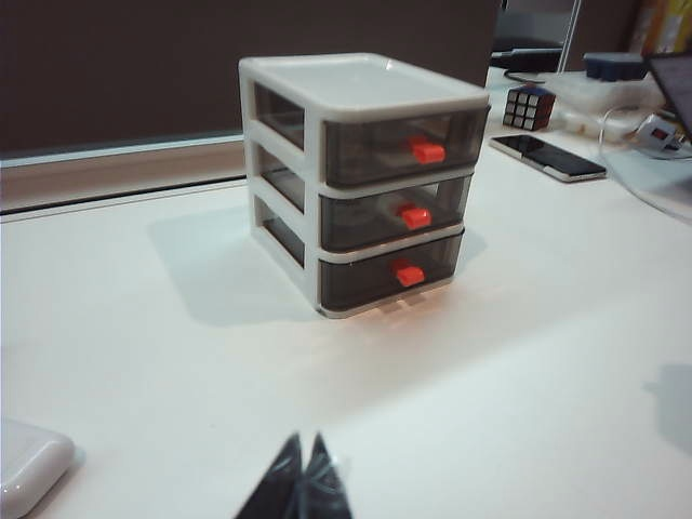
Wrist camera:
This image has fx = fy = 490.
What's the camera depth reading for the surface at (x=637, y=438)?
About 28.9 cm

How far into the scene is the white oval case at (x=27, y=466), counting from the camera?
About 23.0 cm

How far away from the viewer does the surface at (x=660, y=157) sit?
About 75.6 cm

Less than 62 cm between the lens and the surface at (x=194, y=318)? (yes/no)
Yes

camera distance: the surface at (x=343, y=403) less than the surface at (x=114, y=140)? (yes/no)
Yes

